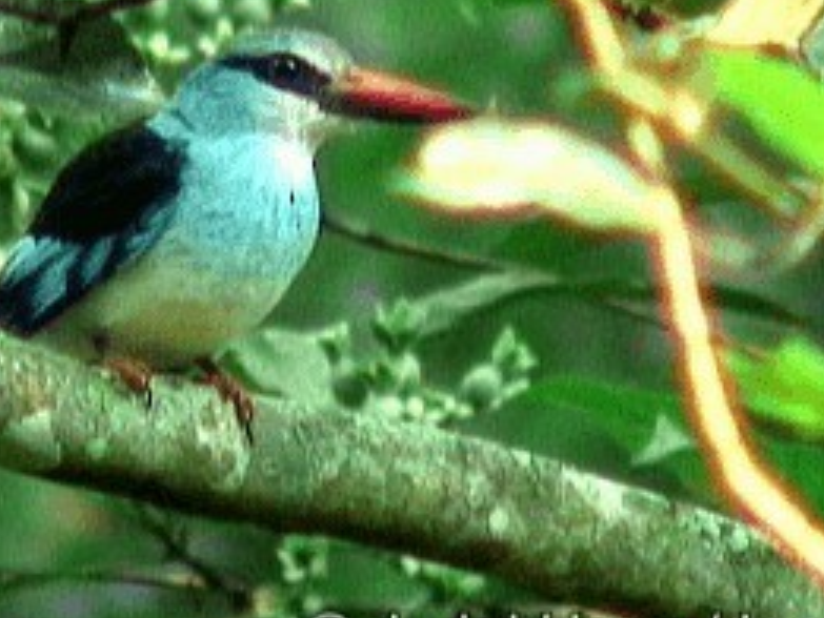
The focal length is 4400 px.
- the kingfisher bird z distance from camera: 158 cm
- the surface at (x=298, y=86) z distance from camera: 161 cm
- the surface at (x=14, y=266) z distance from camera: 151 cm
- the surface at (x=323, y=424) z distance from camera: 128 cm
